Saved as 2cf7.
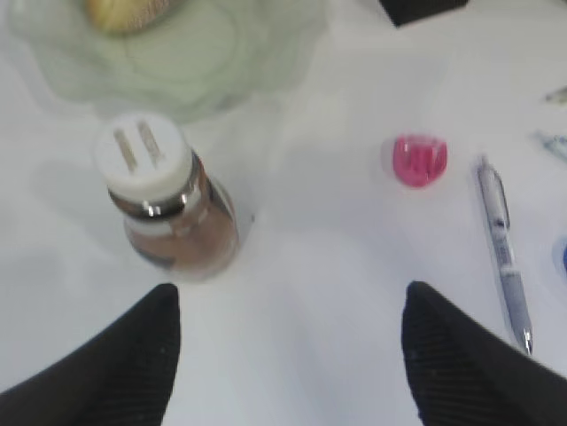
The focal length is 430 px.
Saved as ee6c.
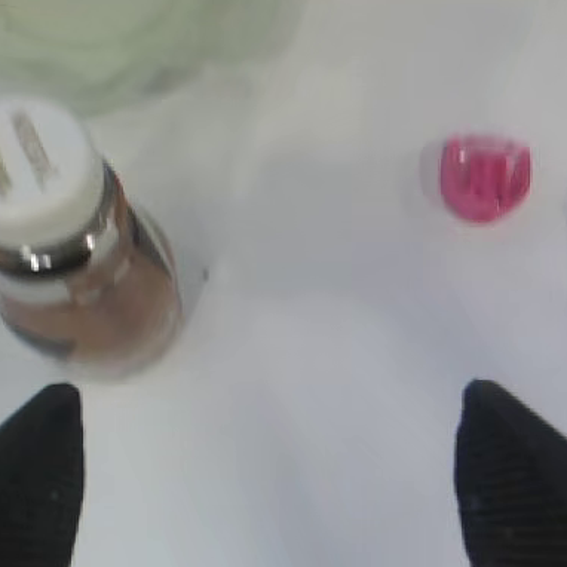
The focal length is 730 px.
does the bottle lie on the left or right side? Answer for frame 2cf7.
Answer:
Left
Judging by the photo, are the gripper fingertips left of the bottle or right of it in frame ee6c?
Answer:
Right
